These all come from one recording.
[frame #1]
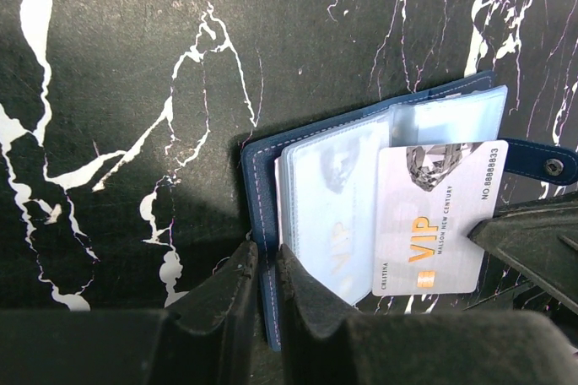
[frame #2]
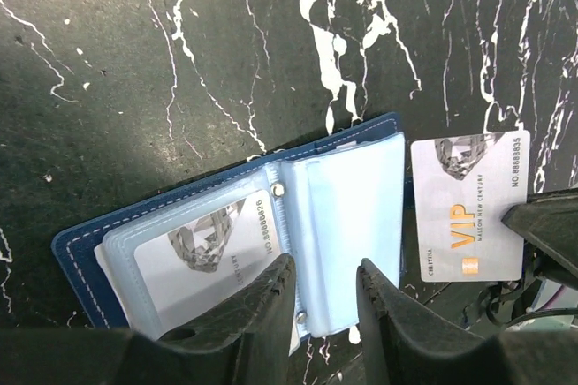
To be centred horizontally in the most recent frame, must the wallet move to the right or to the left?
right

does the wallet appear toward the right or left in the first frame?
right

